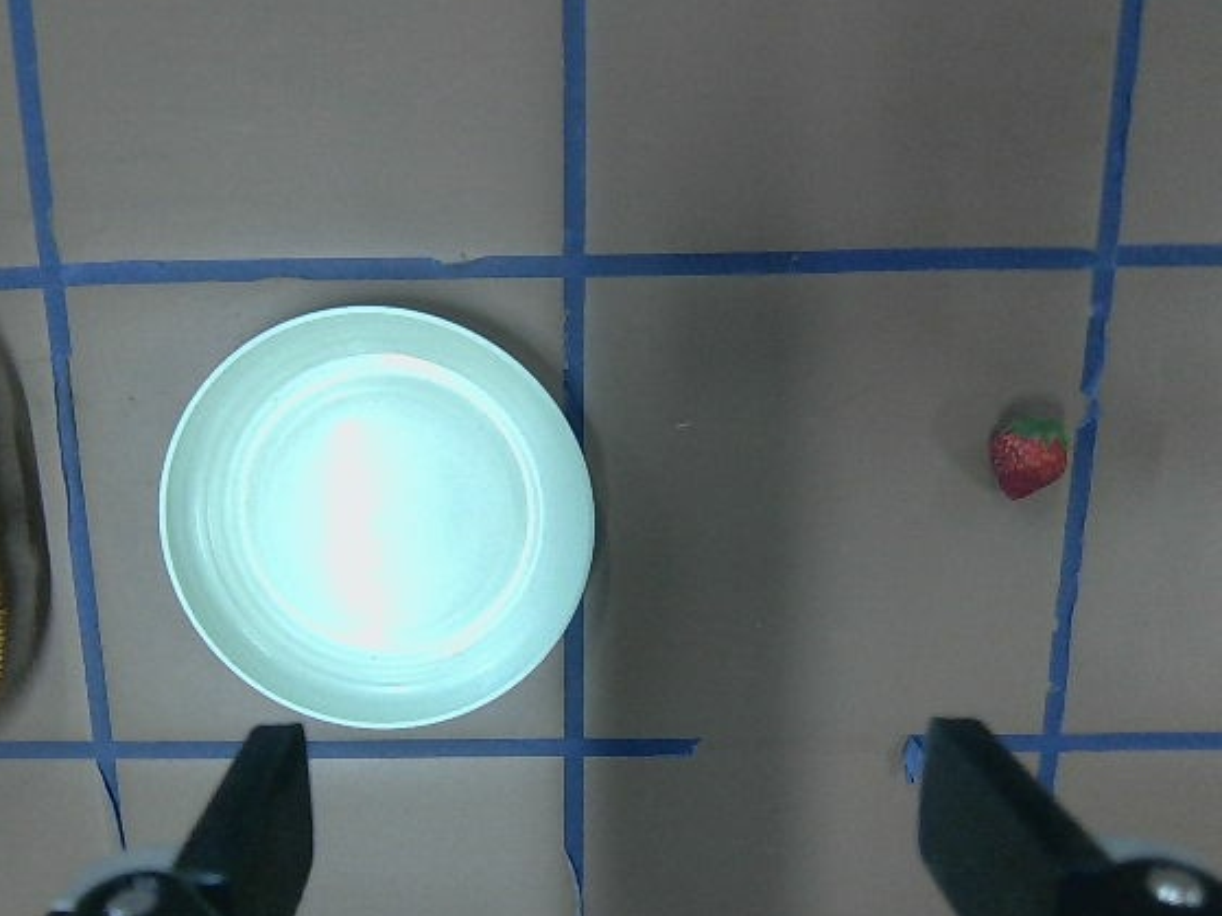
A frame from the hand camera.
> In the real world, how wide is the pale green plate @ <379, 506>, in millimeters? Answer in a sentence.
Edge to edge, the pale green plate @ <379, 506> spans 196 mm.
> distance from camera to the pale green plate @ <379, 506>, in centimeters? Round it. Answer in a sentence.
The distance from the camera to the pale green plate @ <379, 506> is 48 cm.
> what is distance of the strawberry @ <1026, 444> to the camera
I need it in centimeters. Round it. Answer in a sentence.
The strawberry @ <1026, 444> sits 45 cm from the camera.
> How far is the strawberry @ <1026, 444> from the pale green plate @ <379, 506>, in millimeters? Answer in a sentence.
Between the strawberry @ <1026, 444> and the pale green plate @ <379, 506>, the distance is 291 mm.
